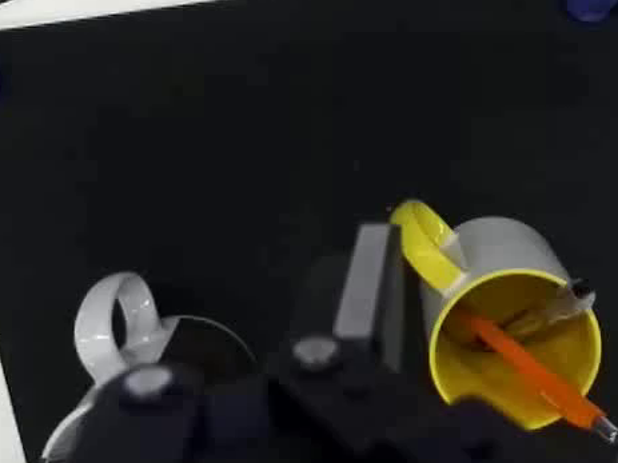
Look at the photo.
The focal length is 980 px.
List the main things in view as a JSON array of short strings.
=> ["white mug", "white mug with yellow inside and handle", "orange pen", "clear pen-like item", "black surface", "robot gripper"]
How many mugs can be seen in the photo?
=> There are two mugs.
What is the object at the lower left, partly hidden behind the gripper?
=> It is a white mug with its handle showing.
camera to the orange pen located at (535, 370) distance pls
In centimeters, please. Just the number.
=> 45.3
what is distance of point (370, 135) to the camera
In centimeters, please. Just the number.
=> 50.9
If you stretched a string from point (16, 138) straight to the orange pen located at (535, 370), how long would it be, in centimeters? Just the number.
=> 28.9
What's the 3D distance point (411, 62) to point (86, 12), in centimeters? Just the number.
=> 16.6
